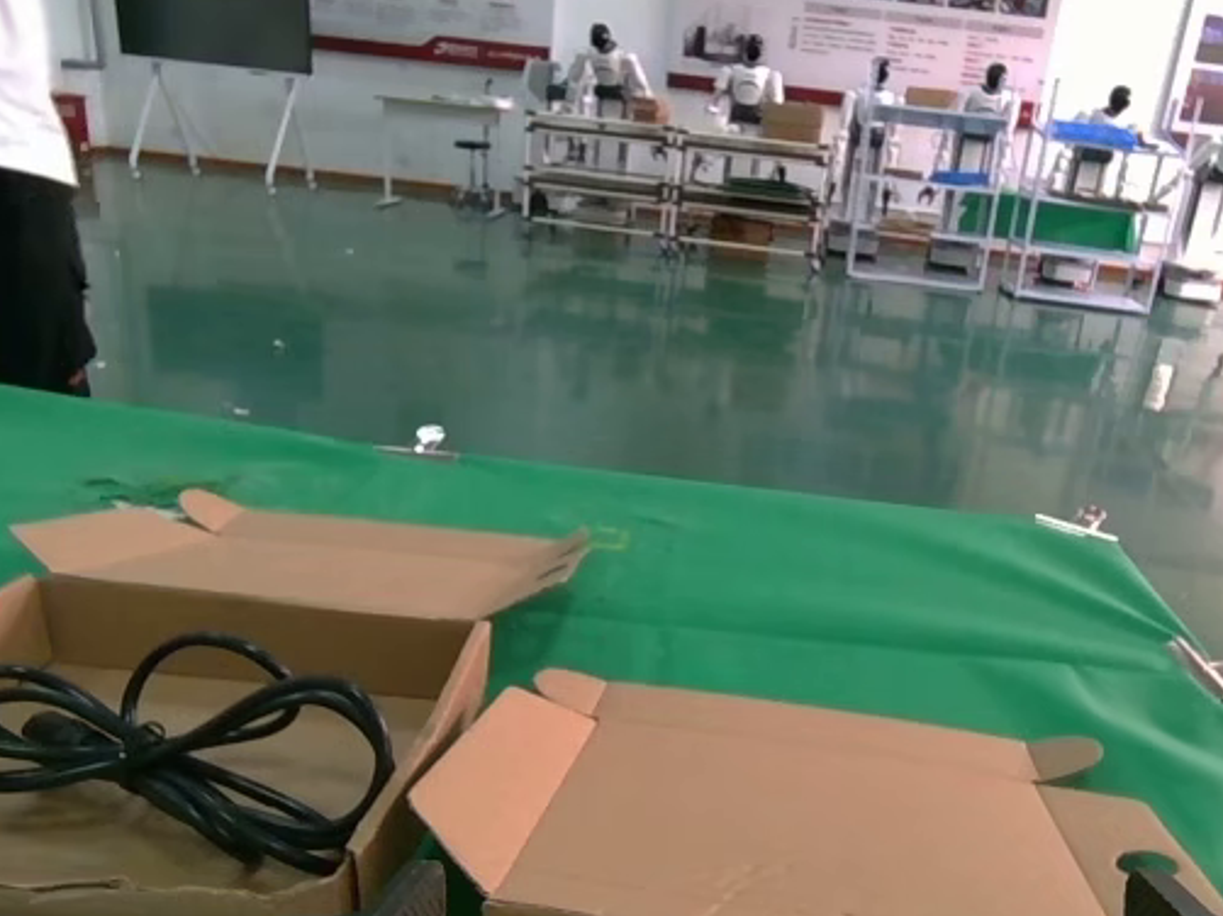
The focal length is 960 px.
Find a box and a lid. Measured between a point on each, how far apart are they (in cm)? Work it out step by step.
Box: pixel (369, 602), depth ≈ 52.4 cm
Lid: pixel (330, 561), depth ≈ 63.5 cm
Offset across the image ≈ 6.9 cm
Depth offset = 63.5 − 52.4 = 11.1 cm
Straight-line distance = √(offset across the image² + depth offset²) = √(6.9² + 11.1²) = 13.1 cm
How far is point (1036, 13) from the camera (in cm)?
655.0
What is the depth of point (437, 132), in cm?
678.9
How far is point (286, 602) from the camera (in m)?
0.506
